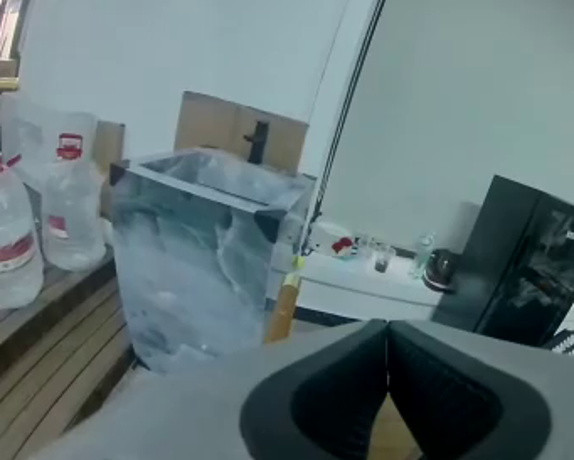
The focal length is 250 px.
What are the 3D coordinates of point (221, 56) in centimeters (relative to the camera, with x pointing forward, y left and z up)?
(102.5, 33.9, 73.6)

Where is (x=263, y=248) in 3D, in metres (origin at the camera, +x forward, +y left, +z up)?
(0.645, 0.057, -0.044)

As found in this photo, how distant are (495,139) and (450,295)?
2.867 feet

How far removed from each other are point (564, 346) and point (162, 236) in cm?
132.1

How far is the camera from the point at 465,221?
116.4 centimetres

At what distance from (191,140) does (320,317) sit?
1.090 meters

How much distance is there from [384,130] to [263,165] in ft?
2.013

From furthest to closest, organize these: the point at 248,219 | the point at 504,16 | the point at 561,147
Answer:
1. the point at 561,147
2. the point at 504,16
3. the point at 248,219

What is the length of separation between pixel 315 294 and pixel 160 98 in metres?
1.229

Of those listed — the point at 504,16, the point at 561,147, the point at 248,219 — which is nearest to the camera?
the point at 248,219

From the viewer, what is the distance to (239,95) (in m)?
1.062

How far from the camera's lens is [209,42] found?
40.09 inches

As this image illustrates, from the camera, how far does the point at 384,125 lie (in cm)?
111.7

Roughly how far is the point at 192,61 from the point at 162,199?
78.5 centimetres

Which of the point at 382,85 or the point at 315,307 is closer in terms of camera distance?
the point at 382,85

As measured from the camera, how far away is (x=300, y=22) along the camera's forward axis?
2.895 feet

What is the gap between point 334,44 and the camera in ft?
2.837

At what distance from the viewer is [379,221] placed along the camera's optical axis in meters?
1.309

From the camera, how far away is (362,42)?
992 mm

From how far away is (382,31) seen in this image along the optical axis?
0.950 m

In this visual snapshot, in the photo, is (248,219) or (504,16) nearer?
(248,219)

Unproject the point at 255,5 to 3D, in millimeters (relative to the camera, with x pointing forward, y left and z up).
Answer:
(907, 219, 939)

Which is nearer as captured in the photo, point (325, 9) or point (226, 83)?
point (325, 9)
